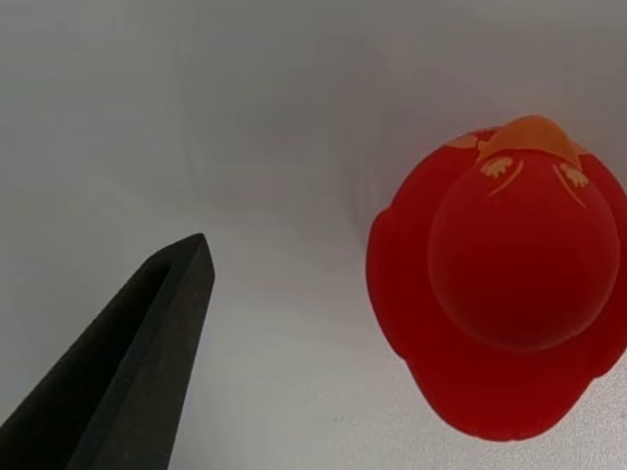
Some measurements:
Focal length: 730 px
- distance from camera to the small red duck at column 511, row 282: 9.5 cm.
- nearer item, the surface at column 131, row 324 vs the surface at column 327, row 269: The surface at column 131, row 324.
- camera depth of the surface at column 135, row 345: 9.6 cm.
